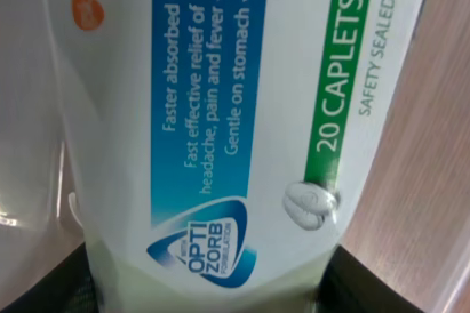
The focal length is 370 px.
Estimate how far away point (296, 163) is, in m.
0.058
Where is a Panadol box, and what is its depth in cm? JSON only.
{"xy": [230, 49], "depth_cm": 5.1}
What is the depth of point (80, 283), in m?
0.066
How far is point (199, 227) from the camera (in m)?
0.061
